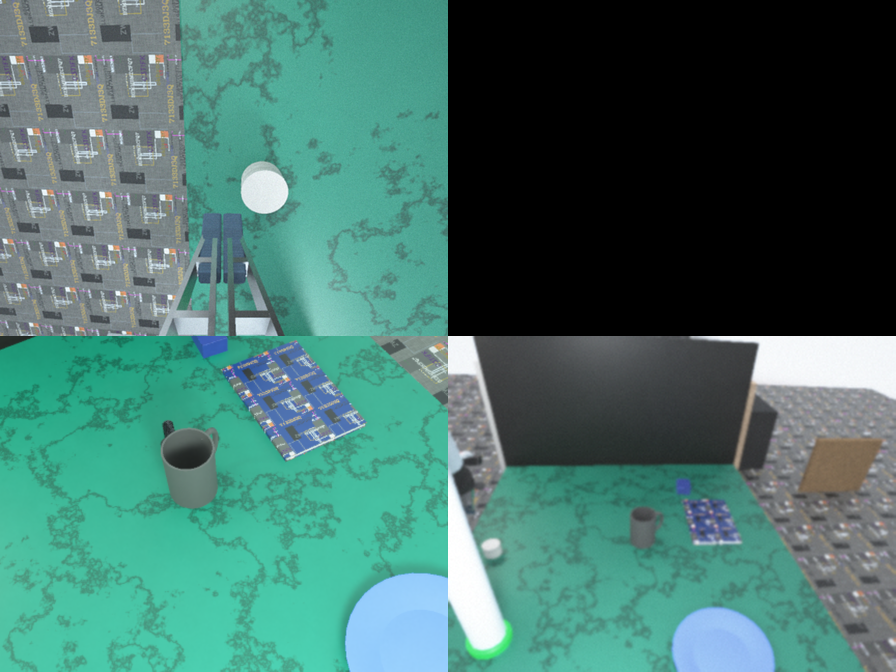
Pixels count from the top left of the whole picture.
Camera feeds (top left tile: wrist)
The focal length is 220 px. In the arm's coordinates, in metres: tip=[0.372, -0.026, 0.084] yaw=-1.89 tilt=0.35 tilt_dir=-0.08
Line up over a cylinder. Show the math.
Cylinder: at (263, 187)
Going straight down, the gripper lands at: (232, 160)
Error right in the picture ≈ 0.033 m
Error up in the picture ≈ -0.017 m
Picture right, in the arm's axes = (cos(yaw), sin(yaw)) = (cos(-1.89), sin(-1.89)) = (-0.314, -0.949)
Picture up, in the arm's axes = (-sin(yaw), cos(yaw)) = (0.949, -0.314)
Move = error right × picture right + error up × picture up = 0.033 × (-0.314, -0.949) + (-0.017) × (0.949, -0.314) = (-0.026, -0.026) m
New position = tip + move = (0.372, -0.026) + (-0.026, -0.026) = (0.346, -0.052) m
Distance to move = √((-0.026)² + (-0.026)²) = 0.037 m
Lined up to begin with (within 0.02 m)? 0.037 ≥ 0.02, so no
